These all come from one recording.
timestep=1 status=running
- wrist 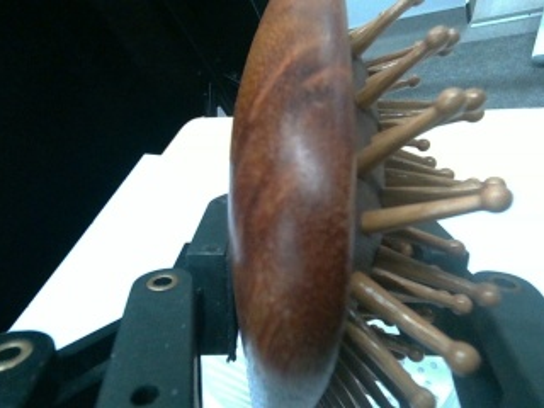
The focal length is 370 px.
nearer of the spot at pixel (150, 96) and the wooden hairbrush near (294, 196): the wooden hairbrush near (294, 196)
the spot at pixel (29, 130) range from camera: 1.01 m
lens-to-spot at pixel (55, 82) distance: 1.03 m
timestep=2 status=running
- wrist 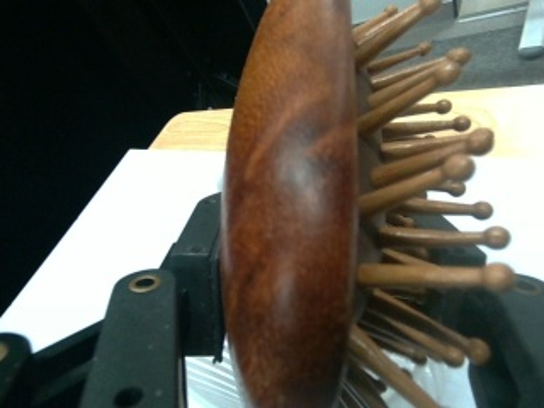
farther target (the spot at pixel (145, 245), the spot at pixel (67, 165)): the spot at pixel (67, 165)
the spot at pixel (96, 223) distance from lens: 0.46 m
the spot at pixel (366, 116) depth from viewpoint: 0.07 m
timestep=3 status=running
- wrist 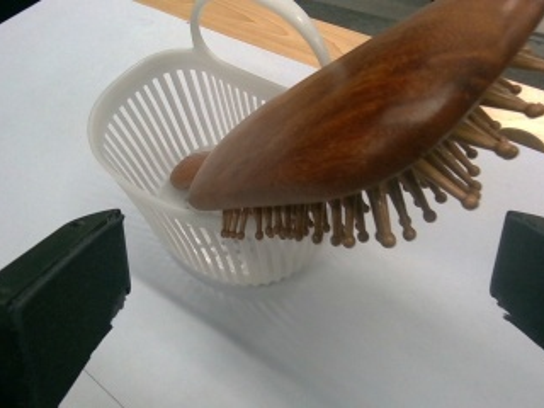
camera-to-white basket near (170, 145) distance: 0.26 m
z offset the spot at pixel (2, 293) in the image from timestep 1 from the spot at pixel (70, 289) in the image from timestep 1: 0.59 m
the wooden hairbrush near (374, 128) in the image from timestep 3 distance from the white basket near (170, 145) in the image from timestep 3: 0.22 m
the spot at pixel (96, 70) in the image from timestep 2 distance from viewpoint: 1.13 m
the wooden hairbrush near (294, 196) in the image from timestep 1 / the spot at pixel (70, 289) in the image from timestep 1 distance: 0.45 m
